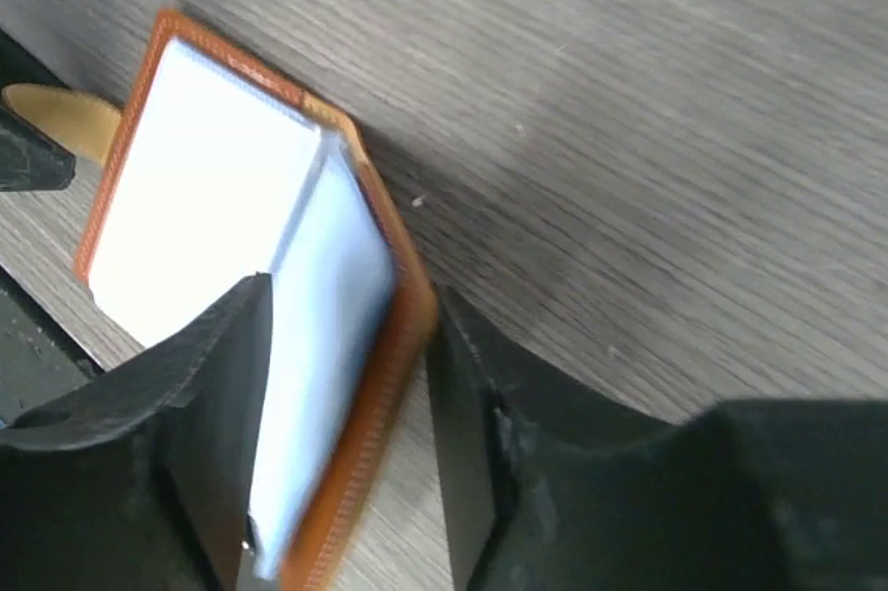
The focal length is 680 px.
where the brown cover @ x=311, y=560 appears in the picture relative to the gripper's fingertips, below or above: Below.
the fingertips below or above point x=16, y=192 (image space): Below.
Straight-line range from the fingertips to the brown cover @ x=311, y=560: 6 centimeters.
